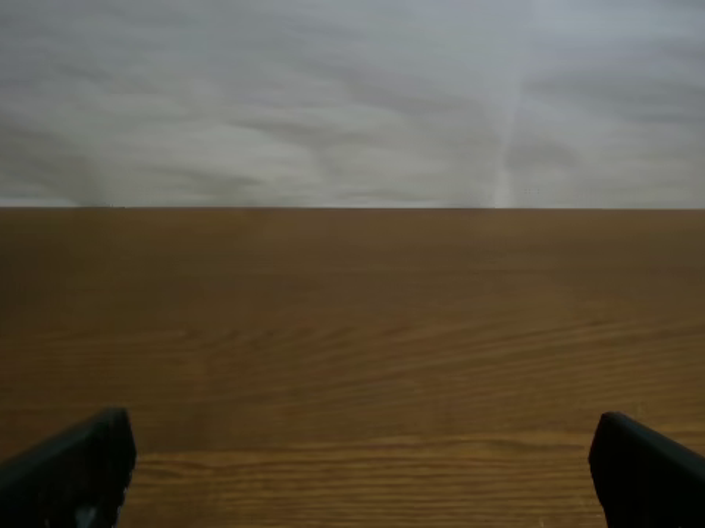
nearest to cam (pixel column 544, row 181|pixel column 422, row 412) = pixel column 422, row 412
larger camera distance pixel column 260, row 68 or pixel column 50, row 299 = pixel column 260, row 68
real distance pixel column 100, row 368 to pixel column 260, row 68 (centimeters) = 37.5
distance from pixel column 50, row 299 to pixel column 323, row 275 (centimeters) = 25.5
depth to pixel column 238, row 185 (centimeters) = 62.4
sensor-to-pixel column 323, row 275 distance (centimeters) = 49.3
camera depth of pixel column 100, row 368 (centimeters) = 36.2
